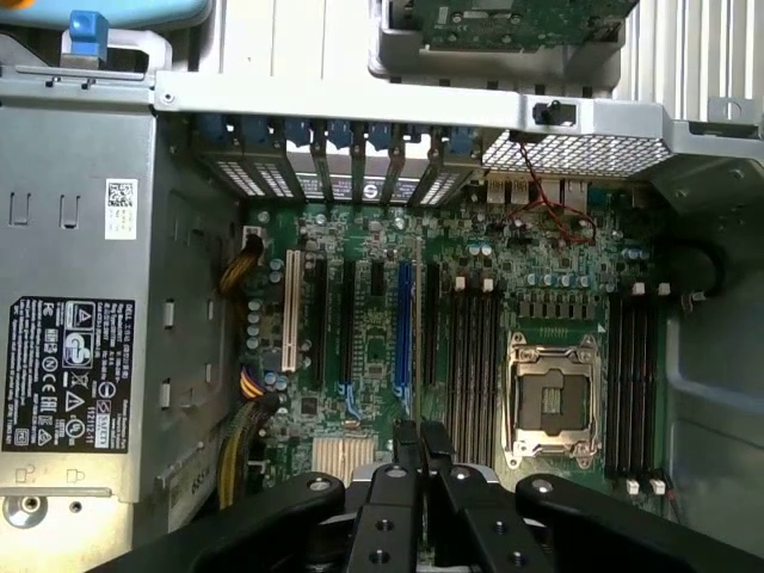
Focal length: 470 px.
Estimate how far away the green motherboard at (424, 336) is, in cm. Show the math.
True size ~ 27.4 cm
Endpoints: (248, 333), (608, 340)
Size in the image = sqrt((608 - 248)**2 + (340 - 333)**2) = 360 px
Depth = focal length * true size / size in the image = 470 * 27.4 / 360 = 35.8 cm
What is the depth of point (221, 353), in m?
0.316
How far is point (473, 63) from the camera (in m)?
0.371
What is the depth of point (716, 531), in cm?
30.9
